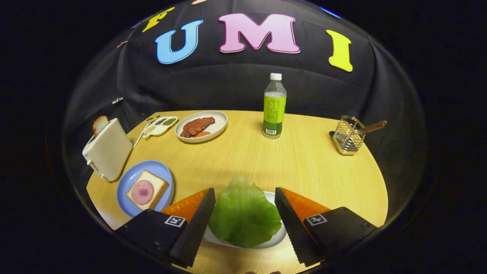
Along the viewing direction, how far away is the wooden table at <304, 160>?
30.3 cm.
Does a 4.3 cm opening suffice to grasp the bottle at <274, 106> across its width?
Nope.
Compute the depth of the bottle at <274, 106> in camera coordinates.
30.4 cm.
